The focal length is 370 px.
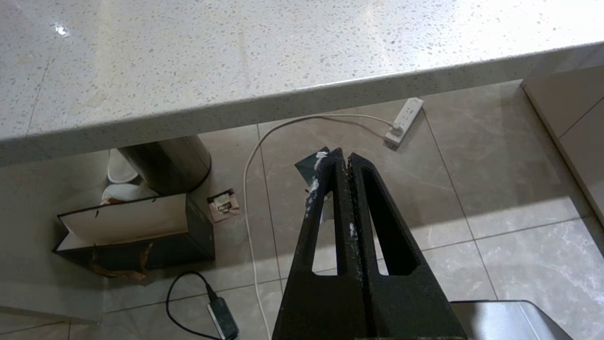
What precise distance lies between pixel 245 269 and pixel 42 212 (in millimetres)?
535

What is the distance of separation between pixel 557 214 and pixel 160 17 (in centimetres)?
126.0

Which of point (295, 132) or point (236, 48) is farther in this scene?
point (295, 132)

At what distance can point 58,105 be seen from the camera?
1.046 ft

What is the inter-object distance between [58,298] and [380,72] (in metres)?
0.994

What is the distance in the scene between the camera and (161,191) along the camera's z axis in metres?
1.159

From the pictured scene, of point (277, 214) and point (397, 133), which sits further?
point (397, 133)

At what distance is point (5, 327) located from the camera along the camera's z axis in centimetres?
106.9

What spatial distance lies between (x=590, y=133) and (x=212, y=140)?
1182mm

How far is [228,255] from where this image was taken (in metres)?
1.118

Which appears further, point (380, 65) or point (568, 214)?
point (568, 214)

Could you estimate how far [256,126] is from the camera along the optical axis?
133.9cm

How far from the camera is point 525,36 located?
0.340 metres

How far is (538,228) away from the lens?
112.0 centimetres

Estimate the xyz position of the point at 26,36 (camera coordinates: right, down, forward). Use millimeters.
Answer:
(-260, -125, 356)

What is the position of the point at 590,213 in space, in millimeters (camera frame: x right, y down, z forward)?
(912, 137, 1124)

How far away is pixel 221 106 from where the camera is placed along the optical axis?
31.5 cm
